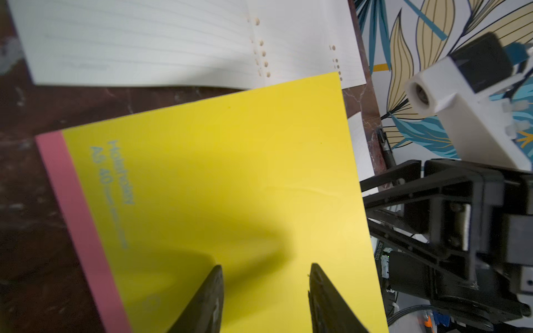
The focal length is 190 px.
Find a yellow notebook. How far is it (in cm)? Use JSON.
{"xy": [187, 188], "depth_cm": 8.9}
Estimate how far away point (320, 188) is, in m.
0.109
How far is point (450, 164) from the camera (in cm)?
14.8
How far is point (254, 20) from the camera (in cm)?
17.8
